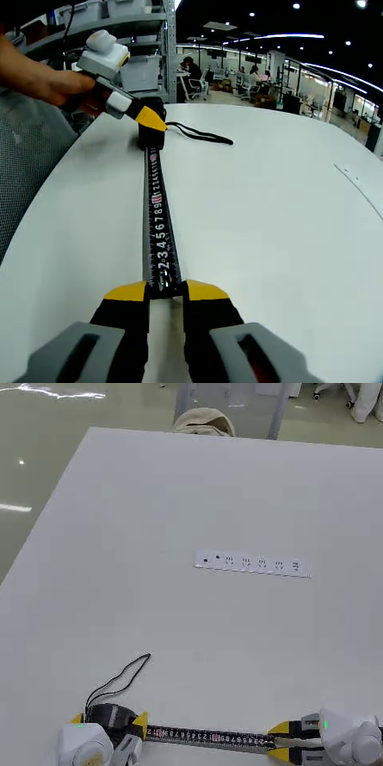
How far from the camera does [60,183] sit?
0.717 ft

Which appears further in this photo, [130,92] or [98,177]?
[130,92]

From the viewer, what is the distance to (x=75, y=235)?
15.4 centimetres

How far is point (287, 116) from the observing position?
0.626m

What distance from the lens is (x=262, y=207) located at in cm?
20.5

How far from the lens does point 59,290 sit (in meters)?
0.106

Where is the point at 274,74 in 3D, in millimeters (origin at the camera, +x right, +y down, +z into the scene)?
(2851, -3816, 4655)

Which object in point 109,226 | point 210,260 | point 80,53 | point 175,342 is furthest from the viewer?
point 80,53

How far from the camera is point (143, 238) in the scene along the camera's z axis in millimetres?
161

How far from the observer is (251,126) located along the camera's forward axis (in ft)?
1.462

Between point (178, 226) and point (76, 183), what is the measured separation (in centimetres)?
16.4

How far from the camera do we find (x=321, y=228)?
0.180 m

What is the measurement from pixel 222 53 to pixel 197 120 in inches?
251.52

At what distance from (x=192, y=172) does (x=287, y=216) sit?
13.9 cm

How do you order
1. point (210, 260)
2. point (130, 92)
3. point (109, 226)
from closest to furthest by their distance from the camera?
point (210, 260), point (109, 226), point (130, 92)

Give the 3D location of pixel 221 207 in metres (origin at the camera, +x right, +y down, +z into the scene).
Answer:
(0.034, 0.018, 0.200)

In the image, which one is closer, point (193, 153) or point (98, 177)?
point (98, 177)

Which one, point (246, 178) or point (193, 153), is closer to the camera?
point (246, 178)

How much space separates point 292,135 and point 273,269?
0.423 metres

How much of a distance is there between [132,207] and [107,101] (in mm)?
163

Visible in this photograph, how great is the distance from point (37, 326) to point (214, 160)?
0.303 m

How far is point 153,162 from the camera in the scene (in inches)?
9.92

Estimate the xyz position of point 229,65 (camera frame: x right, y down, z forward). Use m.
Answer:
(1.420, -4.229, 5.023)
